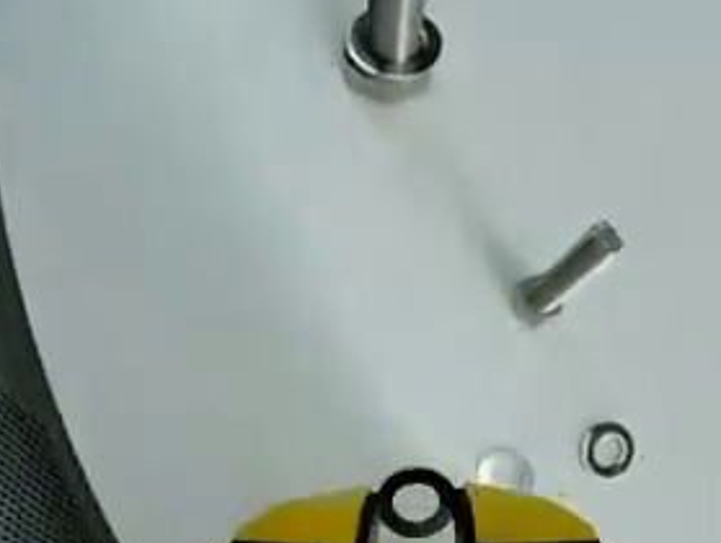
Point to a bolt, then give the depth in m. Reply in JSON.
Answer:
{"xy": [564, 272], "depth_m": 0.152}

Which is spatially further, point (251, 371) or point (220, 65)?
point (220, 65)

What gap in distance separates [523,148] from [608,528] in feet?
0.474

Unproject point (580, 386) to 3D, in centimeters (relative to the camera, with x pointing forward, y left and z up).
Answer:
(17.5, -7.5, -4.0)

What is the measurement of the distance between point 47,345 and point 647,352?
0.219m

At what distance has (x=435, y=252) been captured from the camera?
0.189 m

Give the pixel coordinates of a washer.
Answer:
(414, 505)

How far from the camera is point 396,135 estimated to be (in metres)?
0.203

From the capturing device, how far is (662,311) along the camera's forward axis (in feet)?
0.596

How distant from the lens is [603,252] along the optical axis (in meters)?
0.129

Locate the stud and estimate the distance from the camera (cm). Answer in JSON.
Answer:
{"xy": [399, 6], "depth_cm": 16.7}

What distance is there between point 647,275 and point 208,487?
173mm

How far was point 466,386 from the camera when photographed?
0.175 meters

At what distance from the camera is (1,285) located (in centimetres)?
20.2

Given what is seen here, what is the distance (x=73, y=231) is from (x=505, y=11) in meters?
0.207

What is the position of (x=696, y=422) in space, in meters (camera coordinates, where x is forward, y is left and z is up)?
(0.169, -0.122, -0.057)

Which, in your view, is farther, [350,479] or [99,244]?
[99,244]

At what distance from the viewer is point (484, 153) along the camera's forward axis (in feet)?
0.659

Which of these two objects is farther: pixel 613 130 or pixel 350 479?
pixel 613 130

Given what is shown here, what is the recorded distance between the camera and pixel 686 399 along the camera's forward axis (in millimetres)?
172
